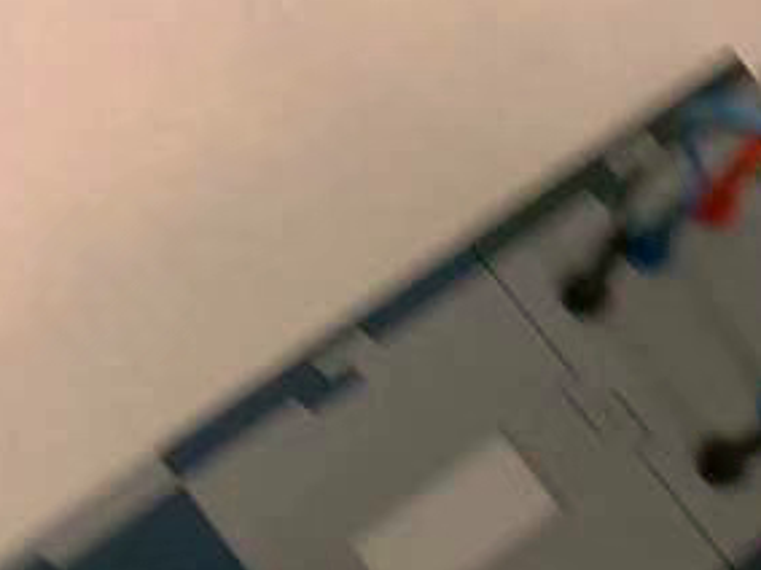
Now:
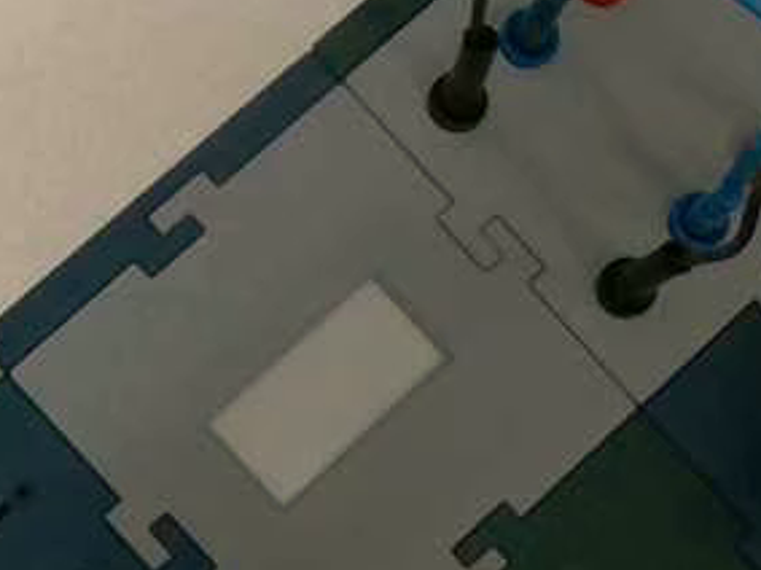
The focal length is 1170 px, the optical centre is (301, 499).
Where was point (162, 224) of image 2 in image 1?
[325, 369]
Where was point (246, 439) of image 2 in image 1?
[381, 561]
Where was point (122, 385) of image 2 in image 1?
[278, 503]
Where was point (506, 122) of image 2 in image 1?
[625, 314]
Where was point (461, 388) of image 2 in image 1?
[573, 535]
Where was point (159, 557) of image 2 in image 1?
out of view
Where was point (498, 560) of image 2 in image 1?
out of view
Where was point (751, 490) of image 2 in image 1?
out of view
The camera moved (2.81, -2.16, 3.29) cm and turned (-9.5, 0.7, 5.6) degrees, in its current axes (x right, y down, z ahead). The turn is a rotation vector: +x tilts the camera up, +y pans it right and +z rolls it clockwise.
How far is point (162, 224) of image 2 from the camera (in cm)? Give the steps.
Same point in image 1: (325, 369)
Lens distortion: small
Without the rotation = (325, 369) rotated by (9.5, -0.7, -5.6) degrees = (288, 166)
Parallax in x = 288 − 162 = 126 px
Pixels from centre = 288 − 301 = -13 px
Depth = (focal length × move right − pixels from centre × move ahead) ÷ parallax = (1170 × 2.81 − (-13) × 3.29) ÷ 126 = (3287.7 − (-42.77)) ÷ 126 = 3330.47 ÷ 126 = 26.4 cm
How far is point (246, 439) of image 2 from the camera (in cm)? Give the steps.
Same point in image 1: (381, 561)
Lens distortion: small
Without the rotation = (381, 561) rotated by (9.5, -0.7, -5.6) degrees = (363, 359)
Parallax in x = 363 − 246 = 117 px
Pixels from centre = 363 − 301 = 62 px
Depth = (focal length × move right − pixels from centre × move ahead) ÷ parallax = (1170 × 2.81 − 62 × 3.29) ÷ 117 = (3287.7 − 203.98) ÷ 117 = 3083.72 ÷ 117 = 26.4 cm
